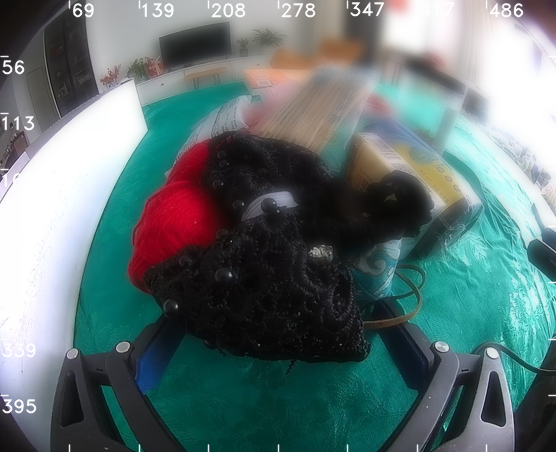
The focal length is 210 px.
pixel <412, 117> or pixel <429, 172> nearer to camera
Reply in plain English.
Pixel <429, 172>, by the look of it.
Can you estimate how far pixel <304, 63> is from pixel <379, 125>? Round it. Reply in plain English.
Close to 78 inches.
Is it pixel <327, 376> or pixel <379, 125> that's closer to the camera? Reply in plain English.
Pixel <327, 376> is nearer the lens.
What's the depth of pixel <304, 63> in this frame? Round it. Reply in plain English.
It's roughly 56 inches from the lens.
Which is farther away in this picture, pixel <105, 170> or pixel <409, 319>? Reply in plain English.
The more distant is pixel <105, 170>.
